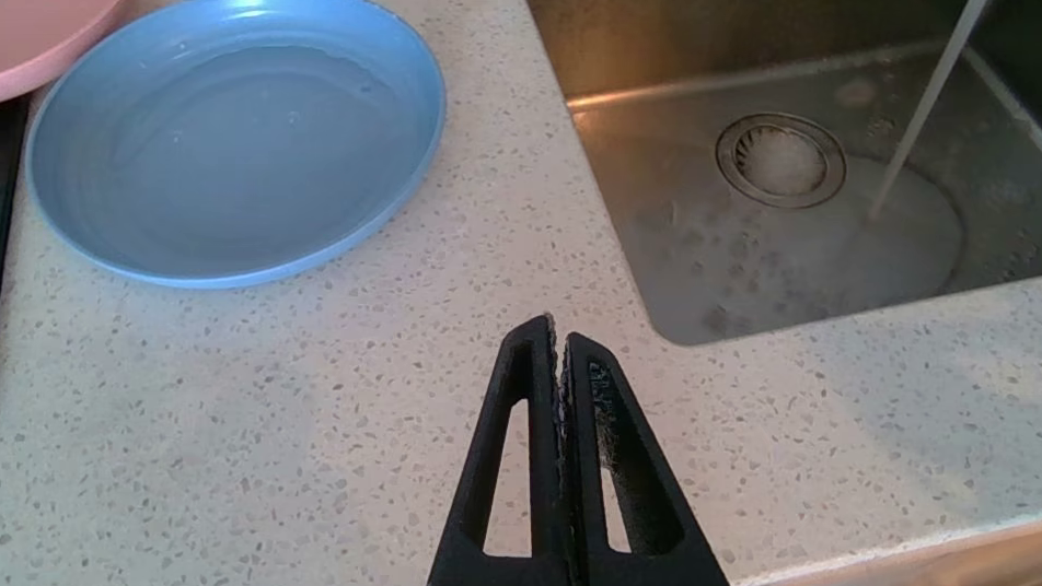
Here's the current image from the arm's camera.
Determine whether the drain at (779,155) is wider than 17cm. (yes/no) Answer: no
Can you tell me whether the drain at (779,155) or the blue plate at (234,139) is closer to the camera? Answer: the blue plate
